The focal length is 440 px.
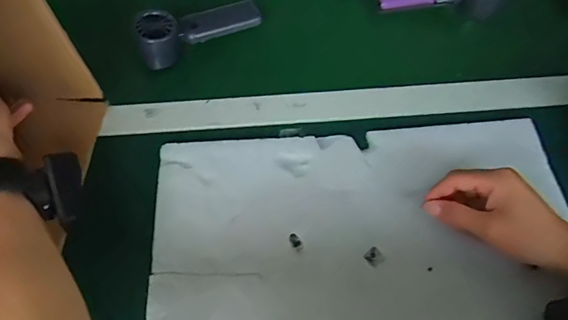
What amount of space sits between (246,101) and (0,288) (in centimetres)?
31.5

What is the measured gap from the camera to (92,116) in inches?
21.12

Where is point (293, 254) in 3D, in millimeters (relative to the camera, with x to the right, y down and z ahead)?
(9, 91, 424)

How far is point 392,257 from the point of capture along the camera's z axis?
42.6cm

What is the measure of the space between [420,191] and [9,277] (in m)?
0.365

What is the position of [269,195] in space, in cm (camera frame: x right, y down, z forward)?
(-1.5, 3.6, 45.1)

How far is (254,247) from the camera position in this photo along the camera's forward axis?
42.4 cm

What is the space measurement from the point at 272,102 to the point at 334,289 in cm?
22.2

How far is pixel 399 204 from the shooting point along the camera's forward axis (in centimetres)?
44.8

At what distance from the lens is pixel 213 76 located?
127.3 centimetres

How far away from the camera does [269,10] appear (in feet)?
3.587

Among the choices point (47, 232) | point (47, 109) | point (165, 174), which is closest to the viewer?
point (47, 232)

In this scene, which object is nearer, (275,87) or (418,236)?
(418,236)

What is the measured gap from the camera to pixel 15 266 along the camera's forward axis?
303 mm

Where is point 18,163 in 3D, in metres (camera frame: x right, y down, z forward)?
(-0.233, 0.003, 0.373)

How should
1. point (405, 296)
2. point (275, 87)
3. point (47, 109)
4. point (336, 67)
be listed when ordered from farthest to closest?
point (275, 87) > point (336, 67) > point (47, 109) > point (405, 296)

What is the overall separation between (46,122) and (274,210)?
0.964ft

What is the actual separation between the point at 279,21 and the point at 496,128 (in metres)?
0.729

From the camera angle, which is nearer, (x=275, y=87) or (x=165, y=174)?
(x=165, y=174)

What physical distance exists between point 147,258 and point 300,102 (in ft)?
0.781

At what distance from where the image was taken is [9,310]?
0.933ft

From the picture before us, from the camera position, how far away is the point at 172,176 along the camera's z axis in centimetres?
45.5
